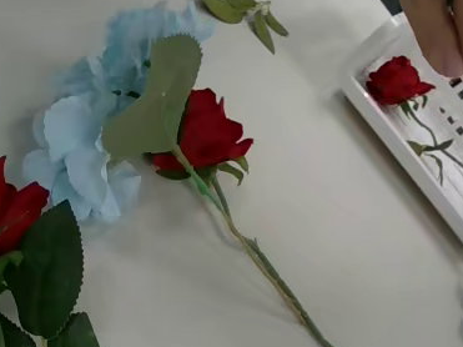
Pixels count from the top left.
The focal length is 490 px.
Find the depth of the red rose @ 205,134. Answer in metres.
Close to 0.390 m.

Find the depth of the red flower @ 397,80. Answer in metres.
Close to 0.700 m.

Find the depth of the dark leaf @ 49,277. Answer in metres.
Close to 0.261 m.

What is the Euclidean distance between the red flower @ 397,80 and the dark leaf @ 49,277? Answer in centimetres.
Estimated: 57.8 cm.

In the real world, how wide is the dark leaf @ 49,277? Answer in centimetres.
I'd estimate 3.4 cm.

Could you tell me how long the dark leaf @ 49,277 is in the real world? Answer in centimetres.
I'd guess 6.4 cm.

